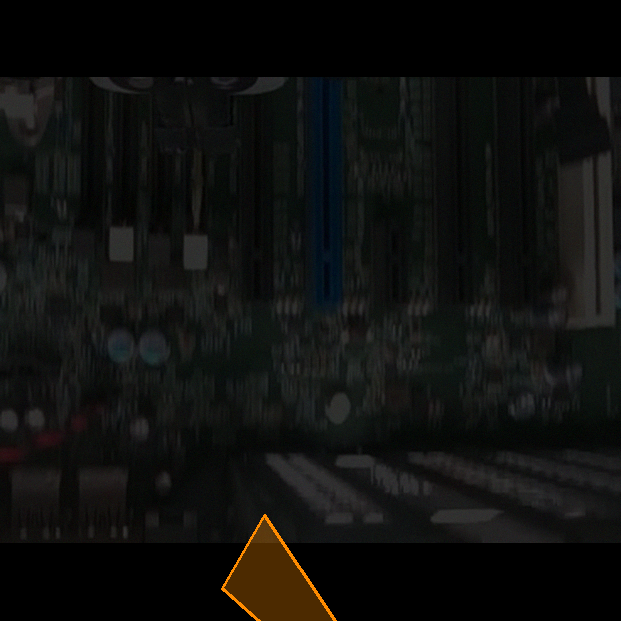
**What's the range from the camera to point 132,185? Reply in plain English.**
Maybe 0.193m.

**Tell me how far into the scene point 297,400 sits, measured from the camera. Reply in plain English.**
The camera is 0.200m from point 297,400.

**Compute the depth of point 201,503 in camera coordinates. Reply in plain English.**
Close to 0.177m.

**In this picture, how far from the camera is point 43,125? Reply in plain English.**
Approximately 0.191m.

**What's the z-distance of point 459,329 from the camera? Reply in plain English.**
0.212m from the camera.

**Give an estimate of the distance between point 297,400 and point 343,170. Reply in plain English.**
Around 0.072m, point to point.

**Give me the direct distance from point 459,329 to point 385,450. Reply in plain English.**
About 0.044m, straight-line.

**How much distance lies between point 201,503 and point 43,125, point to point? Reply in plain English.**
Estimated: 0.119m.

